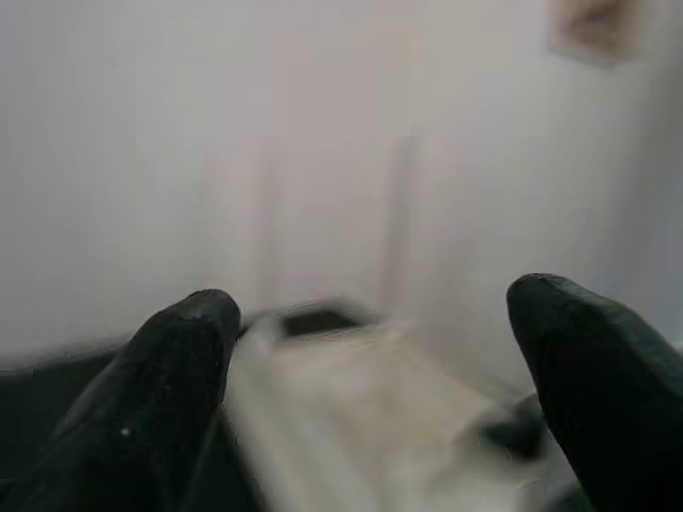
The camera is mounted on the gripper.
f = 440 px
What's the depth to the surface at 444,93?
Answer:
The surface at 444,93 sits about 82.5cm away.
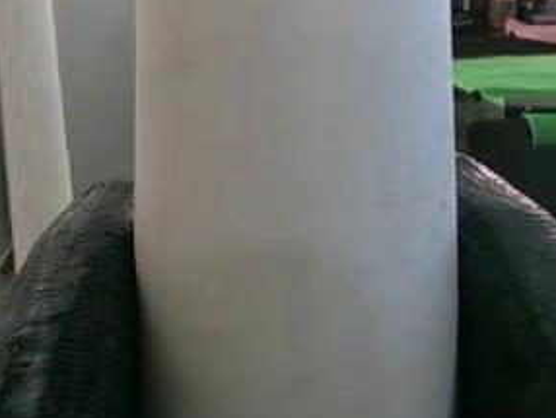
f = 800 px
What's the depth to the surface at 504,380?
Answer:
The surface at 504,380 sits about 6.7cm away.
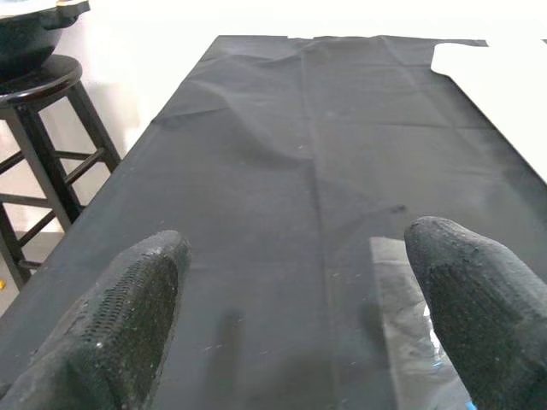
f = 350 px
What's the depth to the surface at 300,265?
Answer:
The surface at 300,265 sits about 23.6cm away.
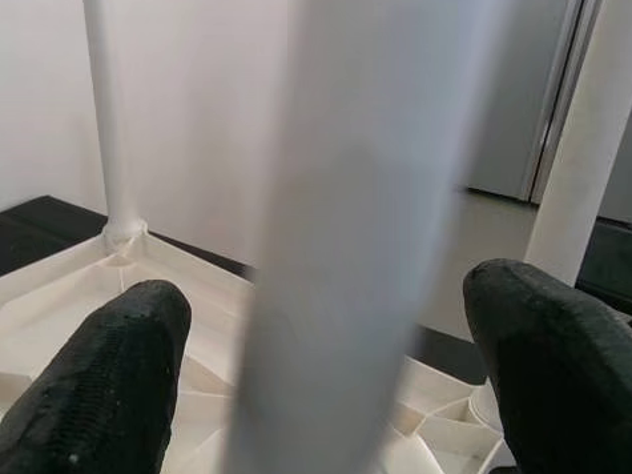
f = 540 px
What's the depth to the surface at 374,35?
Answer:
The surface at 374,35 sits about 7.3cm away.
